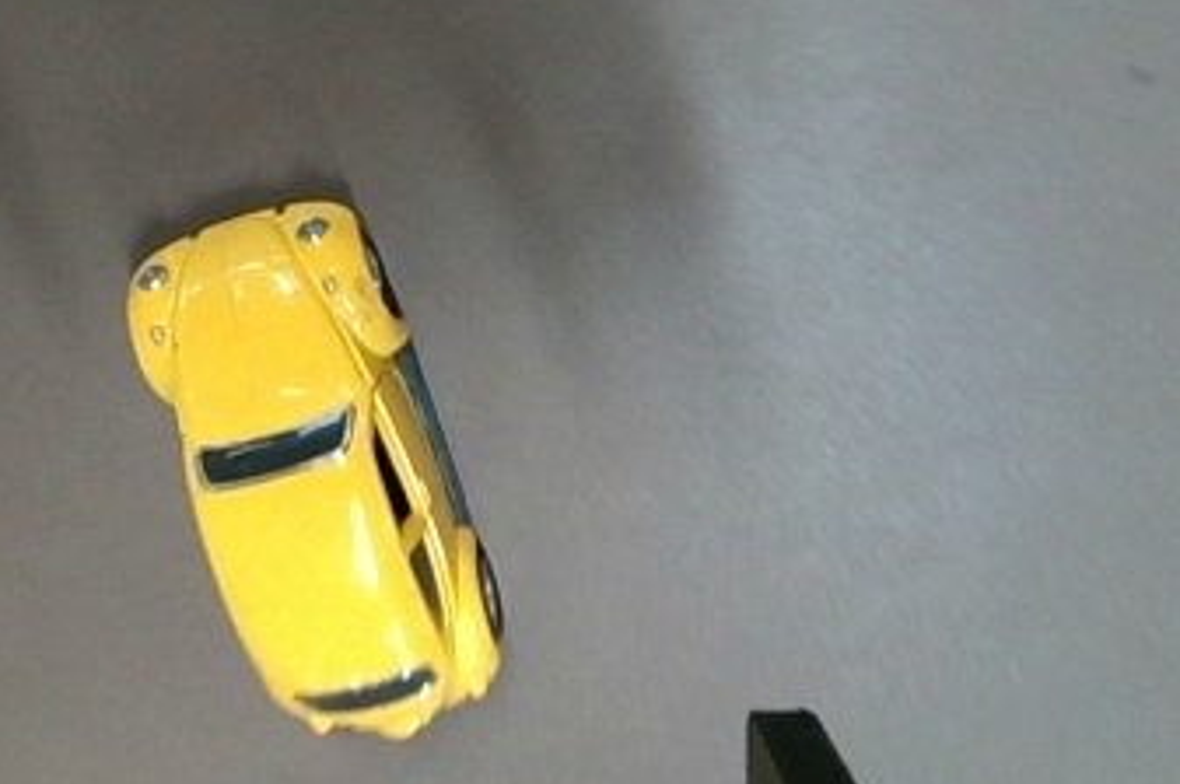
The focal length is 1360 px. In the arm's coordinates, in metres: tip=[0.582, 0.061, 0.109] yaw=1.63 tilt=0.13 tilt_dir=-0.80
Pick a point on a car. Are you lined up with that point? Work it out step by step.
Car: at (323, 470)
Going straight down, the gripper lands at: (417, 506)
Offset right in the picture ≈ -0.014 m
Offset up in the picture ≈ 0.010 m
Picture right, in the arm's axes = (cos(yaw), sin(yaw)) = (cos(1.63), sin(1.63)) = (-0.059, 0.998)
Picture up, in the arm's axes = (-sin(yaw), cos(yaw)) = (-0.998, -0.059)
Move = offset right × picture right + offset up × picture up = -0.014 × (-0.059, 0.998) + 0.010 × (-0.998, -0.059) = (-0.009, -0.015) m
Goal = tip + move = (0.582, 0.061) + (-0.009, -0.015) = (0.573, 0.046) m
Distance to move = √((-0.009)² + (-0.015)²) = 0.017 m
Lined up (within 0.02 m)? 0.017 < 0.02, so yes
